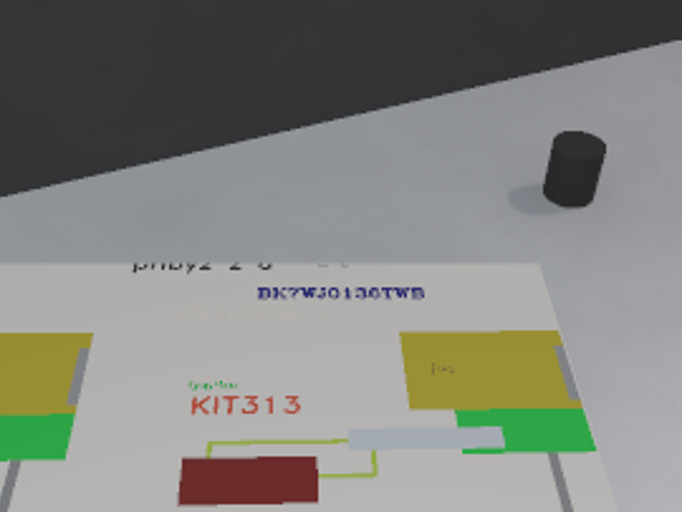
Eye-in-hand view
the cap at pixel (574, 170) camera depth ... 36 cm
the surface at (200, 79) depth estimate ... 72 cm
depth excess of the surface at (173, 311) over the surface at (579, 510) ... 6 cm
